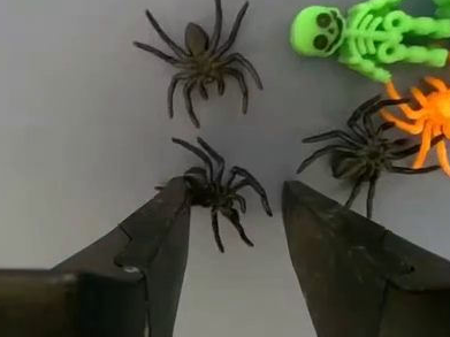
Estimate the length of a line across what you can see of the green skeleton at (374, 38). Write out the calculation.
Real size ≈ 1.9 cm
Edge pixels: (366, 1), (383, 80)
Apparent size = √((383 − 366)² + (80 − 1)²) = 81 px
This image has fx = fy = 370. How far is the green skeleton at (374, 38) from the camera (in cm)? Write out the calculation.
Depth = focal length × real size / apparent size = 370 × 1.9 / 81 = 8.7 cm
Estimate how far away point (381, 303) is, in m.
0.057
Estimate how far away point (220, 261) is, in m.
0.114
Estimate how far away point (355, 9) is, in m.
0.086
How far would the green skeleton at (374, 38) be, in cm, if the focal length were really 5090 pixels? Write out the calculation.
Depth = focal length × real size / apparent size = 5090 × 1.9 / 81 = 119.4 cm
